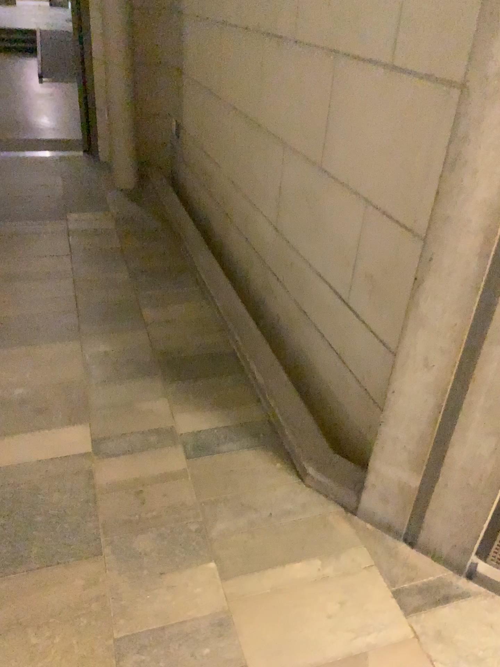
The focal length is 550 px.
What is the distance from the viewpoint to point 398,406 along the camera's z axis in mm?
1496

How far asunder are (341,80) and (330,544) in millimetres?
1528

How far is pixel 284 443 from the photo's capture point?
1981 millimetres

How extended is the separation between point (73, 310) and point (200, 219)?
1.60 m

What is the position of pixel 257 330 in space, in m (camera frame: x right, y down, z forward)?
(0.05, 0.02, 2.90)

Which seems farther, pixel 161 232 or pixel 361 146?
pixel 161 232

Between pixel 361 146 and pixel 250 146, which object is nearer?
pixel 361 146

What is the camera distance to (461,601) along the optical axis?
153cm

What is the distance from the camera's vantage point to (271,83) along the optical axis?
253cm

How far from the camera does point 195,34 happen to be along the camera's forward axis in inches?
148

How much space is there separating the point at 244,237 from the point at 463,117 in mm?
2035

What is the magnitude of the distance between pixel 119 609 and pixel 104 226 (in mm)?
2764

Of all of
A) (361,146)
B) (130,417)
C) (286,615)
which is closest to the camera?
(286,615)

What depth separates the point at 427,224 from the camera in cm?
135

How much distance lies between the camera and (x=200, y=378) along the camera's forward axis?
7.66ft

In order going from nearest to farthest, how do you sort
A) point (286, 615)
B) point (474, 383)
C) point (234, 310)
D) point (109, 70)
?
point (474, 383) < point (286, 615) < point (234, 310) < point (109, 70)

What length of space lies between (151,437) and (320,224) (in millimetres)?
1048

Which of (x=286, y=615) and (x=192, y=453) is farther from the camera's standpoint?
(x=192, y=453)

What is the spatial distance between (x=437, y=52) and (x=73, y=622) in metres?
1.71

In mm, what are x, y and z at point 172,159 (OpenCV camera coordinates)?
(-648, -1405, 4637)

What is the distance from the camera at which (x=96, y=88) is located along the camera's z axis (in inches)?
188

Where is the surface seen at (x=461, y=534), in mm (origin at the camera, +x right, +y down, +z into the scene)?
(594, 582, 1546)

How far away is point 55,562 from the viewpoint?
1534 millimetres
